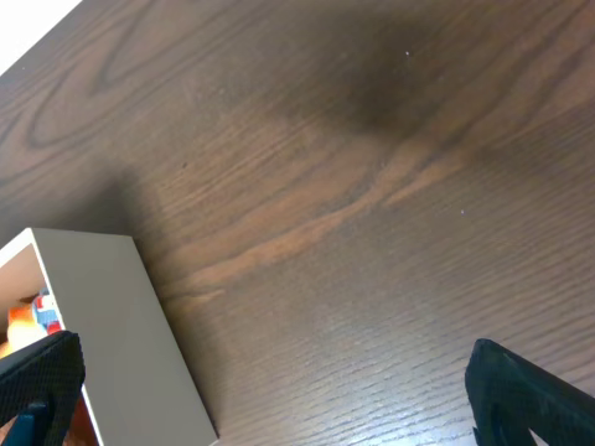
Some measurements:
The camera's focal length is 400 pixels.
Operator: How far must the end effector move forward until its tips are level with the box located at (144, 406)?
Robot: 4.6 inches ahead.
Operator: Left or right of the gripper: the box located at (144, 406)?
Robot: Left, I think.
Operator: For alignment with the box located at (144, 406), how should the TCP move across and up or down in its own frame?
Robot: Shift 3.3 inches left and 5.9 inches down.
